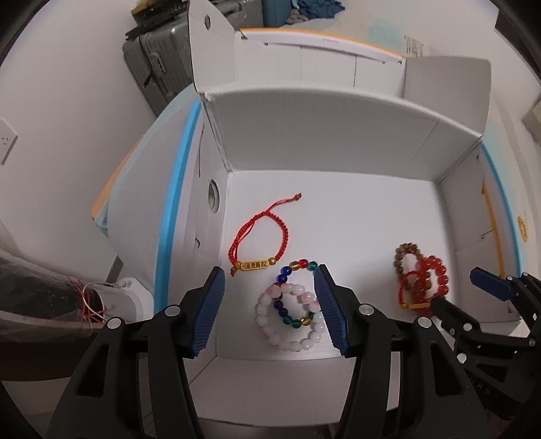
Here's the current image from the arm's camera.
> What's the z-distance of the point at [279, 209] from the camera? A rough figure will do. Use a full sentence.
The point at [279, 209] sits 24 cm from the camera.
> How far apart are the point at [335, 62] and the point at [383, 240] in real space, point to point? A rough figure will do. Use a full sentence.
Taking depth into account, the point at [335, 62] and the point at [383, 240] are 33 cm apart.
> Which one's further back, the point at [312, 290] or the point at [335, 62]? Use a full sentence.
When the point at [312, 290] and the point at [335, 62] are compared by camera distance, the farther is the point at [335, 62].
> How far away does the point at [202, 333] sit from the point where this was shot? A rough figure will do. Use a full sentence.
The camera's distance to the point at [202, 333] comes out to 7 cm.
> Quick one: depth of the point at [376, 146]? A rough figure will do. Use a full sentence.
The distance between the lens and the point at [376, 146] is 20 cm.
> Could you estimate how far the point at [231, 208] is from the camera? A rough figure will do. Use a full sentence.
In this image, the depth of the point at [231, 208] is roughly 24 cm.
